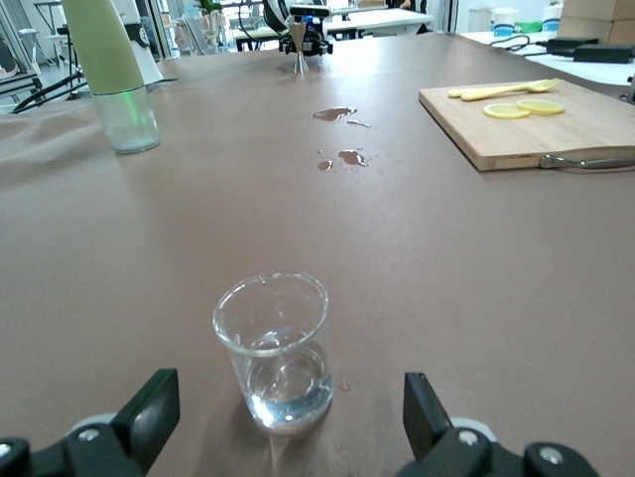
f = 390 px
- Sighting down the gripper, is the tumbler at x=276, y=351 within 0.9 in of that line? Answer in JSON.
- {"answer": true}
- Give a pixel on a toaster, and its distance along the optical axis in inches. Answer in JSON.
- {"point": null, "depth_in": null}
